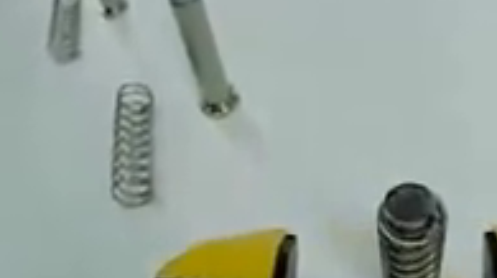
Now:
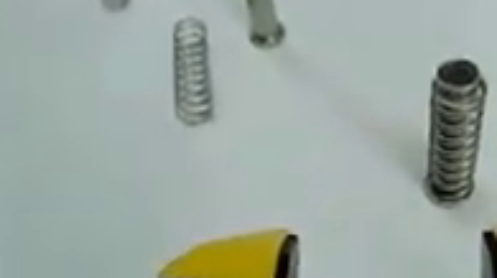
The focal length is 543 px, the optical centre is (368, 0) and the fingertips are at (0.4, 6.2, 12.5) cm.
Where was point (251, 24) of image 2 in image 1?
[200, 92]
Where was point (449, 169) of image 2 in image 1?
out of view
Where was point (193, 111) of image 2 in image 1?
[133, 191]
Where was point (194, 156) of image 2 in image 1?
[134, 243]
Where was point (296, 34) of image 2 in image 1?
[250, 101]
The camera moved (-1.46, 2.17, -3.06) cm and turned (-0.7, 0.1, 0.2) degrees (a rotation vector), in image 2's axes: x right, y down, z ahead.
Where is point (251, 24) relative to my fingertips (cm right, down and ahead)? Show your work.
In image 1: (200, 92)
Lens distortion: small
Corrected for the turn = (200, 92) rotated by (0.7, -0.1, -0.2) degrees = (200, 86)
Parallax in y = 86 - 24 = 62 px
Pixels from centre = 86 - 0 = 86 px
Depth = (focal length * move down - pixels from centre * move ahead) / parallax = (543 * 2.17 - 86 * (-3.06)) / 62 = (1178.31 - (-263.16)) / 62 = 1441.47 / 62 = 23.2 cm
Right of the camera = (x - centre x) * depth / focal length = (251 - 368) * 23.2 / 543 = -5.0 cm
Down from the camera = (y - centre y) * depth / focal length = (24 - 0) * 23.2 / 543 = 1.0 cm
Offset = (right, down, depth) - fingertips = (-5.0, 1.0, 23.2) - (0.4, 6.2, 12.5) = (-5.4, -5.2, 10.7) cm
Between the fingers? no
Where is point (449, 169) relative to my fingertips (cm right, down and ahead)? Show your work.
In image 1: out of view, so can't triangulate
Depth: about 16.5 cm
Right of the camera: about 2.6 cm
Down from the camera: about 5.4 cm
Offset = (right, down, depth) - fingertips = (2.6, 5.4, 16.5) - (0.4, 6.2, 12.5) = (2.2, -0.8, 4.0) cm
Between the fingers? no
